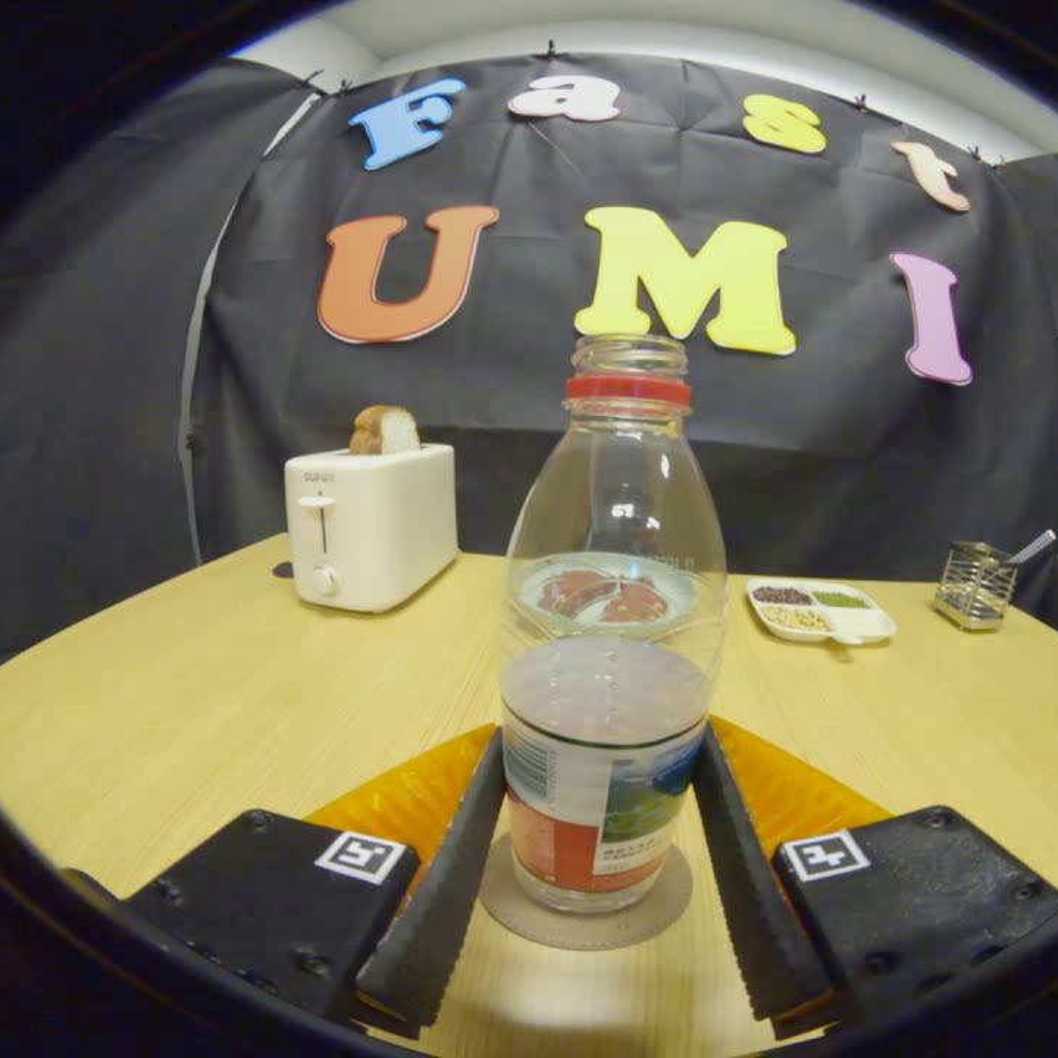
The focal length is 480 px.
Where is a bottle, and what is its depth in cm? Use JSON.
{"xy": [613, 614], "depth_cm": 9.9}
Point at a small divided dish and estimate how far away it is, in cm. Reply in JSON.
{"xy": [801, 619], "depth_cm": 45.2}
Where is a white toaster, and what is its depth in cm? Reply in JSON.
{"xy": [371, 501], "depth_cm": 38.9}
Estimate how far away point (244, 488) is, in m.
0.673
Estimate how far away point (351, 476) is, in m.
0.375
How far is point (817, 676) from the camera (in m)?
0.349
